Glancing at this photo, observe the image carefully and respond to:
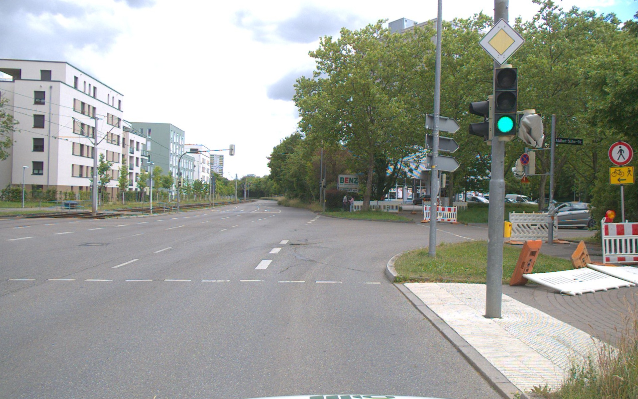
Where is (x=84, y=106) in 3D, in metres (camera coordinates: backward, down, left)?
(-77.44, -12.40, 34.53)

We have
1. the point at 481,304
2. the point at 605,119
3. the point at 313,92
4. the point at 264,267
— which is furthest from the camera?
the point at 313,92

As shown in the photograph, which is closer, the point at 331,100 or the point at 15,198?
the point at 331,100

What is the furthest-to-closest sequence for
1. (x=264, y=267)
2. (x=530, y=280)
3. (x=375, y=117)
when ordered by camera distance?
(x=375, y=117) → (x=264, y=267) → (x=530, y=280)

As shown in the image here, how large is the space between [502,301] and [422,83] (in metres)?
35.8

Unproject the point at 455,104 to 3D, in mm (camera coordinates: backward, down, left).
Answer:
(-45387, -7367, -11132)

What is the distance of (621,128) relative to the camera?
1528 cm

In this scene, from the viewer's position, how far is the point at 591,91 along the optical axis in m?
19.5

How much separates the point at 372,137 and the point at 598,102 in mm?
30041

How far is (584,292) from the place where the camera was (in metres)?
8.98

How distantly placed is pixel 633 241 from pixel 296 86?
1175 inches

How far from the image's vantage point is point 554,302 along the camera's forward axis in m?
8.13

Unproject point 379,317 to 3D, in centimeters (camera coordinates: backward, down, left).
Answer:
(-710, 152, -74)

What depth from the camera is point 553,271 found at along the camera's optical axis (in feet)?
33.3

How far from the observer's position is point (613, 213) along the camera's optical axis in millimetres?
19305

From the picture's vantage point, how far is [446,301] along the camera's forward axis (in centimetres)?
800

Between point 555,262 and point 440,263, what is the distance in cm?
314

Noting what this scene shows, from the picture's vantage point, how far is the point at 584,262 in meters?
10.6

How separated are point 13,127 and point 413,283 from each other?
74.5m

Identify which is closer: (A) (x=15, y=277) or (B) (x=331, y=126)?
(A) (x=15, y=277)

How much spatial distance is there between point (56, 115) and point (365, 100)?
147 ft

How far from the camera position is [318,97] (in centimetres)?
4585

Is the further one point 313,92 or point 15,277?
point 313,92
